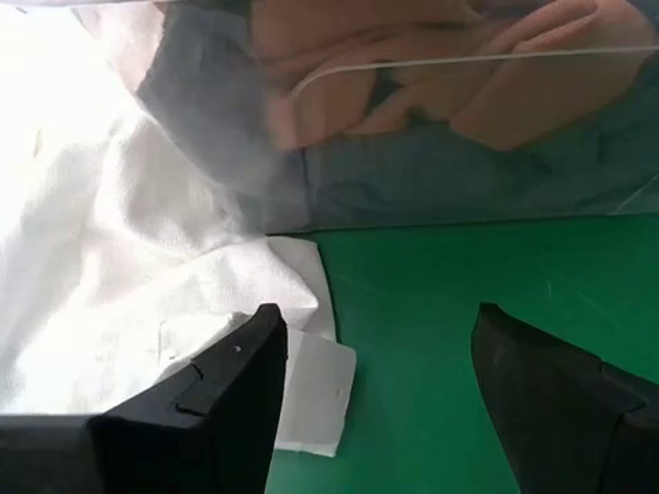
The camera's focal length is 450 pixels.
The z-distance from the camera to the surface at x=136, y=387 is 19.2 cm.
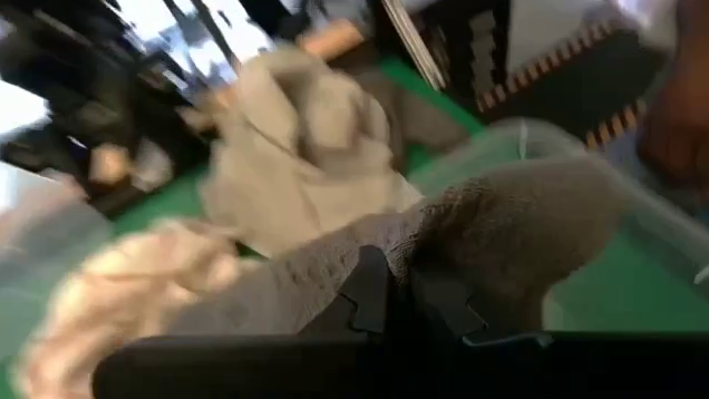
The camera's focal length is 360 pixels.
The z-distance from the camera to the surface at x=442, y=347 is 6.5 cm.
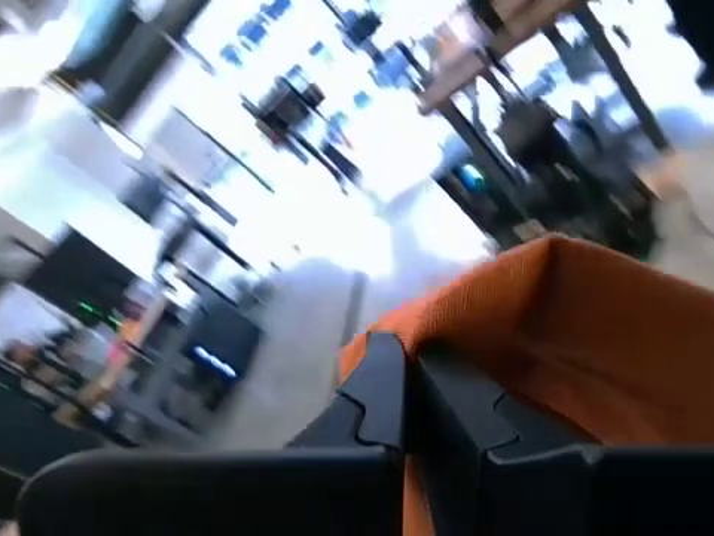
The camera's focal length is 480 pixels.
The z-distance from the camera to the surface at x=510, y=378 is 11.0 cm.
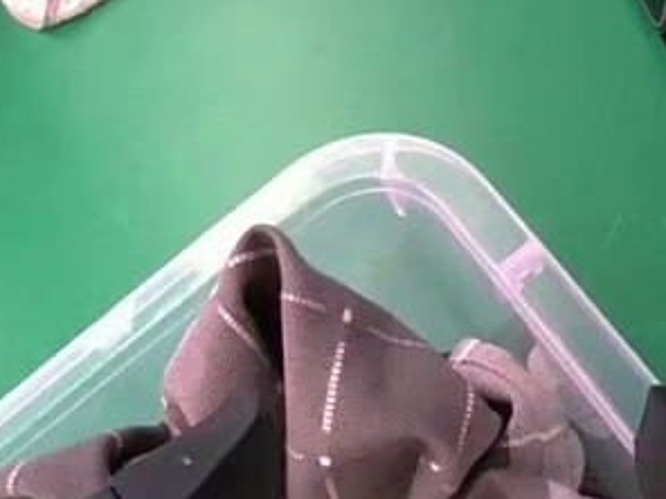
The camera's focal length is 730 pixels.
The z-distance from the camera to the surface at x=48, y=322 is 36.2 cm.
